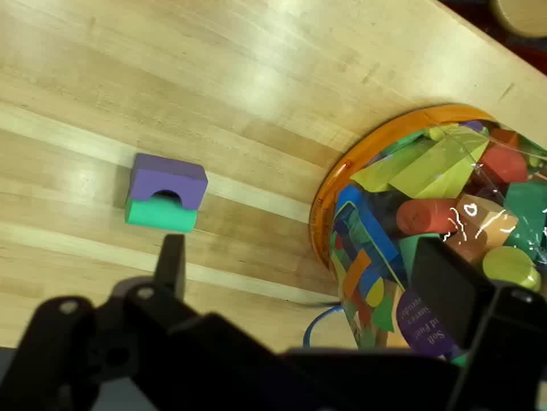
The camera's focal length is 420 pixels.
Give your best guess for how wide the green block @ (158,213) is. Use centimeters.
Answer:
The green block @ (158,213) measures 3.5 cm across.
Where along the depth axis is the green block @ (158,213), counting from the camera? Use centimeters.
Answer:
The range from the camera to the green block @ (158,213) is 44.5 cm.
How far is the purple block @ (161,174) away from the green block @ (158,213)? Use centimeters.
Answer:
The Euclidean distance from the purple block @ (161,174) to the green block @ (158,213) measures 4.5 cm.
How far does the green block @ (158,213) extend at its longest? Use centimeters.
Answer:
In real life, the green block @ (158,213) is about 7.5 cm long.
